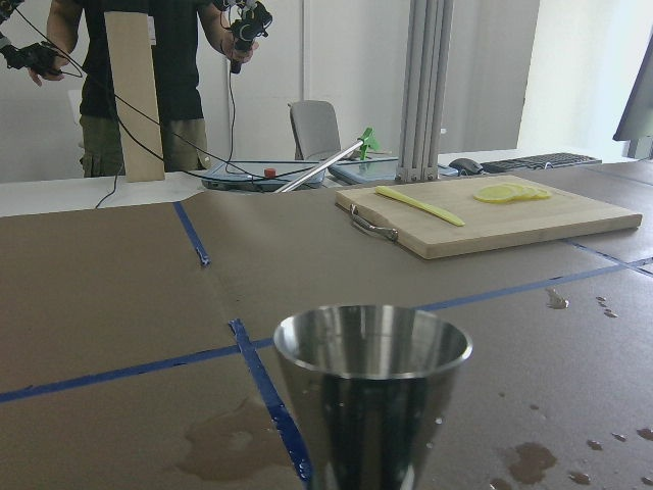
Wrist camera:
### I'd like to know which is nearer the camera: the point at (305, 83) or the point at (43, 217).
the point at (43, 217)

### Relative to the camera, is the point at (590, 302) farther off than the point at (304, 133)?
nope

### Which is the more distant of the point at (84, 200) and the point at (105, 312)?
the point at (84, 200)

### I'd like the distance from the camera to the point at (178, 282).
43.8 cm

